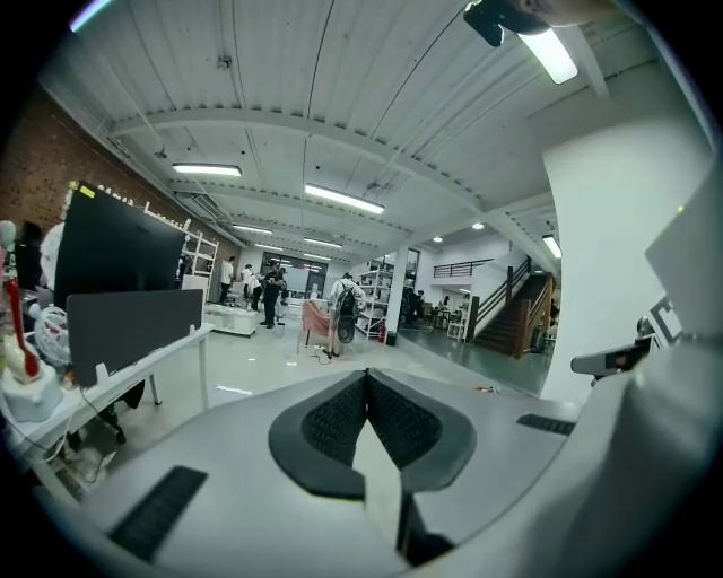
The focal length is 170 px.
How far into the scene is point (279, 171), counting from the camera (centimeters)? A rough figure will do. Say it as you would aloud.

two hundred thirty centimetres

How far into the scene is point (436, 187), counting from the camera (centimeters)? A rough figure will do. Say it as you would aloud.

one hundred ninety-five centimetres

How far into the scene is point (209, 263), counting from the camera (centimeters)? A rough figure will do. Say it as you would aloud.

four hundred twelve centimetres

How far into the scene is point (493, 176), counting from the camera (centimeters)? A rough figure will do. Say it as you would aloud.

one hundred sixty-five centimetres

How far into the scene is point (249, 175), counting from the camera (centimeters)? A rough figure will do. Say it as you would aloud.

two hundred thirty-nine centimetres

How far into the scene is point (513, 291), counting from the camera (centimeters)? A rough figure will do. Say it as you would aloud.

four hundred ninety-eight centimetres

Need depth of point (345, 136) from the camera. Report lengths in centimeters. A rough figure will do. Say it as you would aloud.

one hundred forty-six centimetres

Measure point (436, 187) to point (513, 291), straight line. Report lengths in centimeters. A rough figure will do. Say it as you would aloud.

five hundred fifty-eight centimetres

